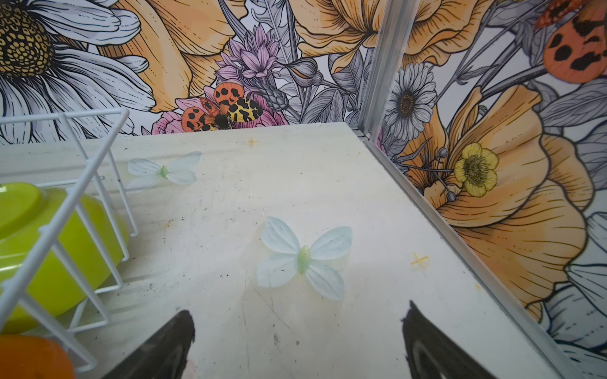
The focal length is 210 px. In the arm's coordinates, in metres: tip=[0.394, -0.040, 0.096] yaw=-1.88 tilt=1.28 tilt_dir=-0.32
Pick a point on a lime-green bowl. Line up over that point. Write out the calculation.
Lime-green bowl: at (51, 285)
Spot straight below the gripper: (291, 368)
Gap right in the image ≈ -0.164 m
Gap up in the image ≈ 0.037 m
Image right, in the arm's axes = (cos(yaw), sin(yaw)) = (cos(-1.88), sin(-1.88)) = (-0.304, -0.953)
Image up, in the arm's axes = (-sin(yaw), cos(yaw)) = (0.953, -0.304)
Move = gap right × image right + gap up × image up = -0.164 × (-0.304, -0.953) + 0.037 × (0.953, -0.304) = (0.085, 0.145) m
New position = tip + move = (0.394, -0.040) + (0.085, 0.145) = (0.479, 0.105) m
Distance to move = √(0.085² + 0.145²) = 0.168 m
Lined up before moving (within 0.02 m)? 0.168 ≥ 0.02, so no
